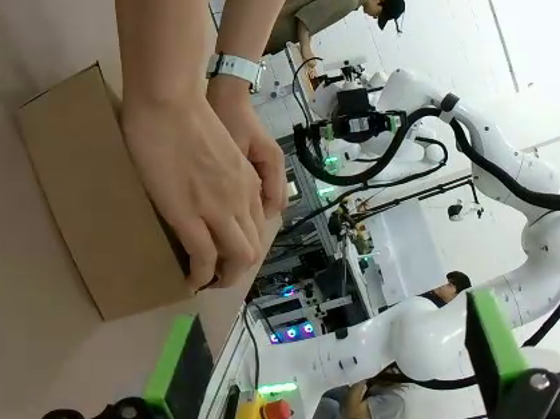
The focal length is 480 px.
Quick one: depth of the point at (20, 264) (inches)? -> 11 in
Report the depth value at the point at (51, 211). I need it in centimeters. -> 33 cm
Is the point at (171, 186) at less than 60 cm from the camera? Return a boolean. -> true
